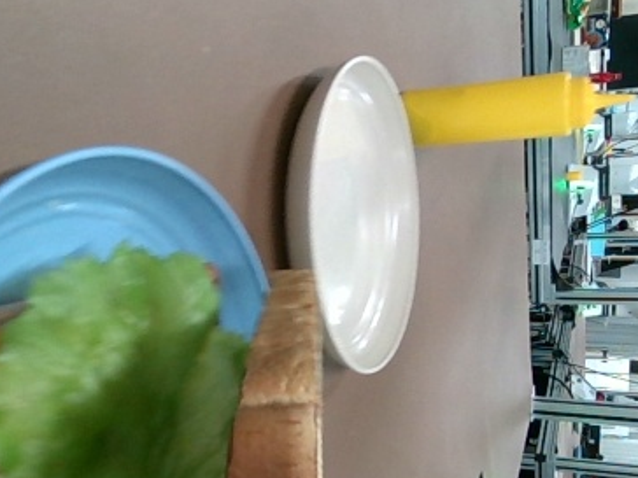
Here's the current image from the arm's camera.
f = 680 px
Ranking the lettuce seen at (118, 412) and the surface at (48, 123) by depth, the farther comes out as the surface at (48, 123).
The surface at (561, 132) and the lettuce seen at (118, 412) sit about 44.7 centimetres from each other.
The surface at (307, 49) lies at roughly 42.2 centimetres from the camera.
Taking depth into account, the surface at (169, 39) and the surface at (330, 11) are 18.7 centimetres apart.
